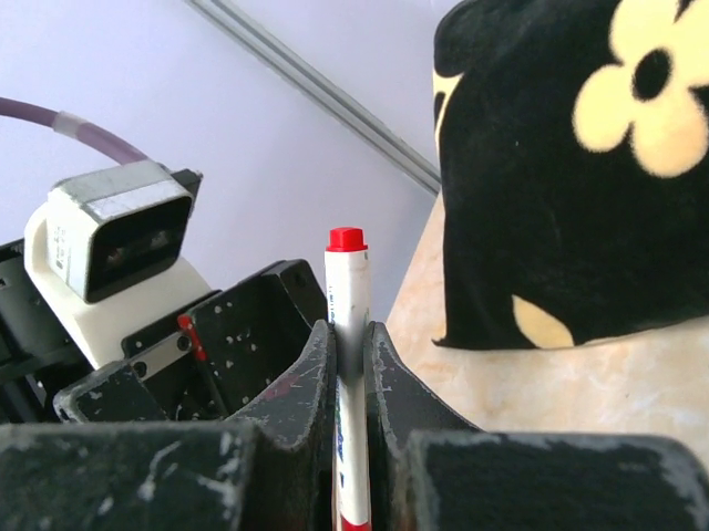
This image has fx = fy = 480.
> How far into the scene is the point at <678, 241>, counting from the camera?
29.9 centimetres
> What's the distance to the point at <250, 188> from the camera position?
70.4 centimetres
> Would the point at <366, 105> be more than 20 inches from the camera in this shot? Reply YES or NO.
YES
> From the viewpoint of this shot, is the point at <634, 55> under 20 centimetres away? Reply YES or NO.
NO
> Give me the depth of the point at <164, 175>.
17.9 centimetres
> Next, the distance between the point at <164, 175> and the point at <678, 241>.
30.4 centimetres
